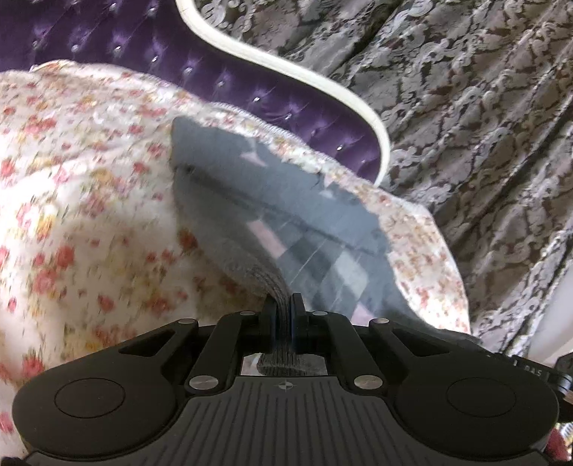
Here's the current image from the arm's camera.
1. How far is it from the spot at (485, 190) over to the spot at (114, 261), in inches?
42.5 in
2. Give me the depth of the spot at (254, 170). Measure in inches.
17.5 in
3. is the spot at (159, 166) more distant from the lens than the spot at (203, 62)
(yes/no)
no
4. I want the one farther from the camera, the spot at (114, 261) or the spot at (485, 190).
the spot at (485, 190)
